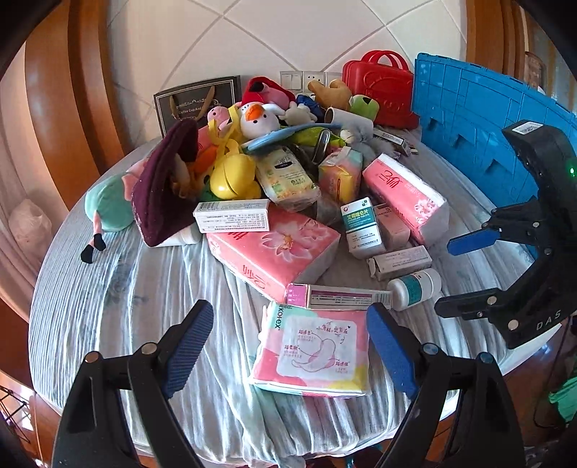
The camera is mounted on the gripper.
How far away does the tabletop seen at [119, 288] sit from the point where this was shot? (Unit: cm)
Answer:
22.7 centimetres
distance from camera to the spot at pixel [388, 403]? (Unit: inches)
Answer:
5.6 inches
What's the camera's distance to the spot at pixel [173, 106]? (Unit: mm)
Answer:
532 millimetres
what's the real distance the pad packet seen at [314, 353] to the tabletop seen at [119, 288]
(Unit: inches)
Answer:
10.1 inches
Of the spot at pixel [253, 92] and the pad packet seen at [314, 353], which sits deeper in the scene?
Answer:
the spot at pixel [253, 92]
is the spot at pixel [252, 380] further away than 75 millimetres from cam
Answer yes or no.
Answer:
yes
